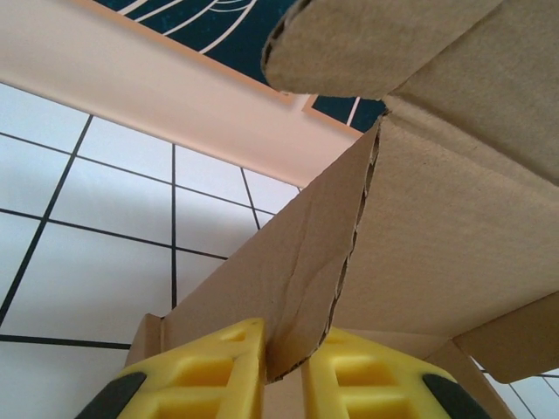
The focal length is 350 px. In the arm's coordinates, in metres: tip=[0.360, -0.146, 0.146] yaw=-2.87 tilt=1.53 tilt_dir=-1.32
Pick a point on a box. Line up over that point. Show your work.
Box: at (454, 218)
Where the gripper would land: (283, 337)
Error right in the picture ≈ 0.059 m
Error up in the picture ≈ 0.056 m
Picture right, in the arm's axes = (cos(yaw), sin(yaw)) = (cos(-2.87), sin(-2.87)) = (-0.963, -0.268)
Picture up, in the arm's axes = (-sin(yaw), cos(yaw)) = (0.268, -0.963)
Move = error right × picture right + error up × picture up = 0.059 × (-0.963, -0.268) + 0.056 × (0.268, -0.963) = (-0.042, -0.070) m
Target = tip + move = (0.360, -0.146) + (-0.042, -0.070) = (0.318, -0.216) m
Length of the move = √((-0.042)² + (-0.070)²) = 0.082 m
Lined up to begin with (within 0.02 m)? 0.082 ≥ 0.02, so no
